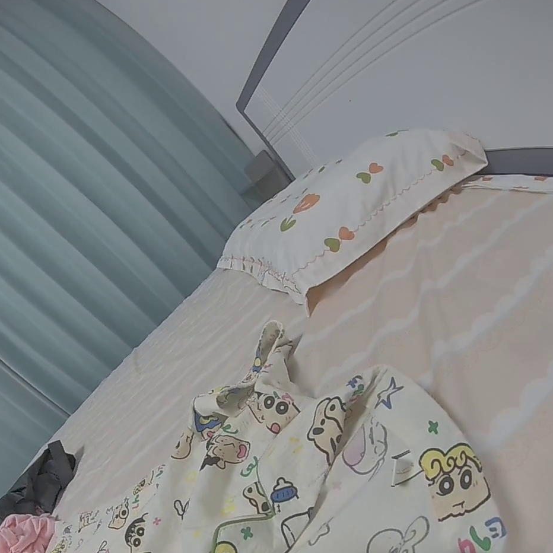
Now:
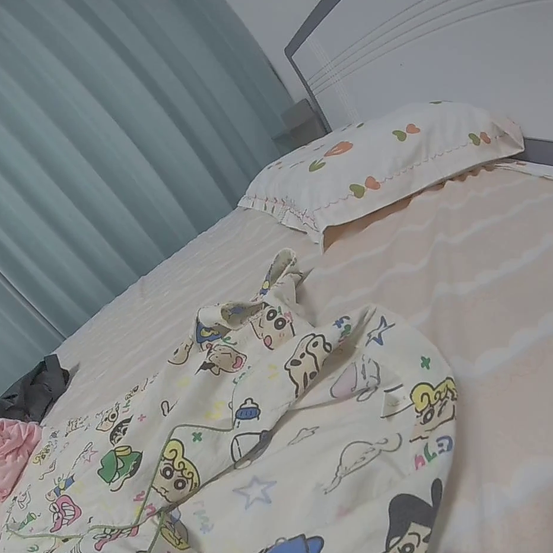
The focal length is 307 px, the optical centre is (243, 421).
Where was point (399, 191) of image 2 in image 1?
[374, 236]
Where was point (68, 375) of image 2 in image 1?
[74, 460]
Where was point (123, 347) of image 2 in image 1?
[125, 430]
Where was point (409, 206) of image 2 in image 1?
[386, 250]
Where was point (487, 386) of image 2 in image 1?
[505, 458]
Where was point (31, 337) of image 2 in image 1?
[36, 418]
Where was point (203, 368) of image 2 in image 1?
[208, 463]
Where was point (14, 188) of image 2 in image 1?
[0, 275]
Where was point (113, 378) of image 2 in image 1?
[119, 466]
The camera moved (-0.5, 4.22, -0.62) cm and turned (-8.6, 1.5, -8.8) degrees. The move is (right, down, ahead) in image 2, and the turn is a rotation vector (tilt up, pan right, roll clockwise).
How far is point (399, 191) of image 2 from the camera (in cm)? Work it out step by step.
Match in image 1: (374, 236)
Lens distortion: too large to triangulate
Depth ≈ 33.8 cm
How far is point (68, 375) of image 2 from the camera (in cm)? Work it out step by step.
Match in image 1: (74, 460)
Lens distortion: too large to triangulate
Depth ≈ 74.6 cm
